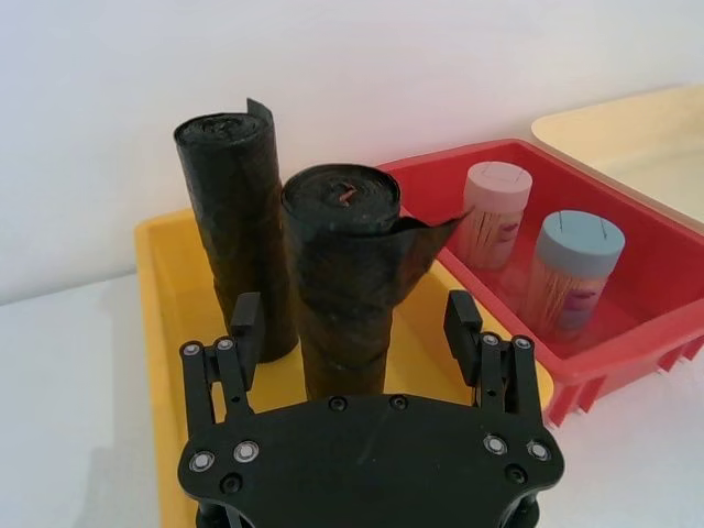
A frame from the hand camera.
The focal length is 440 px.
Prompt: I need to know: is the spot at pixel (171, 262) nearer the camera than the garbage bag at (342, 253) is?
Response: no

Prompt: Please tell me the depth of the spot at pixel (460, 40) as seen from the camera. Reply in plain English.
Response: About 16 in.

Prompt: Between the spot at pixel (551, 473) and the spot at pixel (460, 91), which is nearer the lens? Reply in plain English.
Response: That would be the spot at pixel (551, 473).

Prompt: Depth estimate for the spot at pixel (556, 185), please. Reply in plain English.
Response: That's 16 in.

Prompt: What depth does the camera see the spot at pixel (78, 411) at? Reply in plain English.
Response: I'd say 11 in.

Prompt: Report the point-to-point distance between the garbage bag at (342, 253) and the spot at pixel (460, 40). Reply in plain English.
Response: I'd say 14 in.

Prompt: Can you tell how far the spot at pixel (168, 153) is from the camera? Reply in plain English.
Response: 14 in from the camera.

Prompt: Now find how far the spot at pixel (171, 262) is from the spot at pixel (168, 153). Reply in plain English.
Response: They're about 4 in apart.

